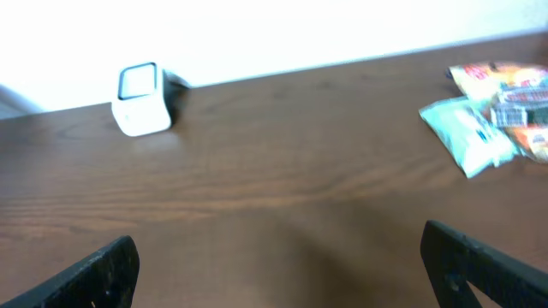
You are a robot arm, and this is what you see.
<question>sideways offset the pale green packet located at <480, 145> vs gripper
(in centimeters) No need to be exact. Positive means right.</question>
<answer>24</answer>
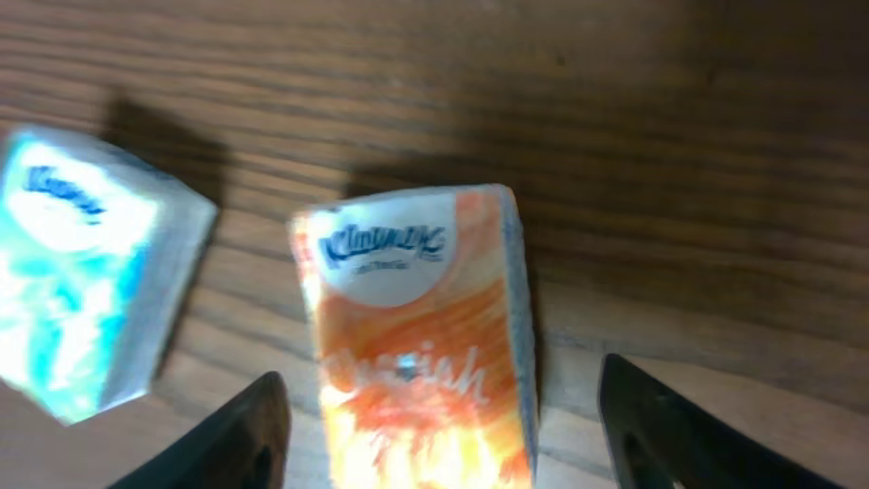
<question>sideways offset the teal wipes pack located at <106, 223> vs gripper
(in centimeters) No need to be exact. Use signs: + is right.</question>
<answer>-9</answer>
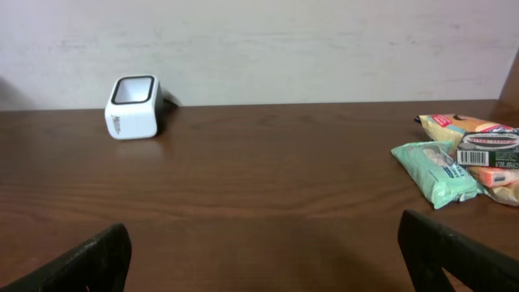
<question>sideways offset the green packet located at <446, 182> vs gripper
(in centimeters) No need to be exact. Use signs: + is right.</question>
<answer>23</answer>
